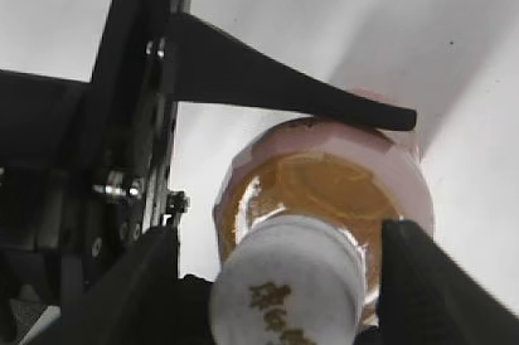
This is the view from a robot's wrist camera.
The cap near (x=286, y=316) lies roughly 0.9 cm from the fingertips.
